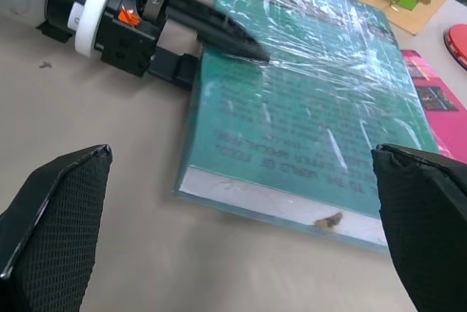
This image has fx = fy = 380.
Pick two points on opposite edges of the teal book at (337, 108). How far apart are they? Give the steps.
Physical size: about 14.9 cm
Opposite edges: (199, 75), (431, 131)
Apparent size = sqrt((431 - 199)^2 + (131 - 75)^2) = 239 px
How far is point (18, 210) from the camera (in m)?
0.07
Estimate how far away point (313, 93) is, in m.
0.24
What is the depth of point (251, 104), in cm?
21.4
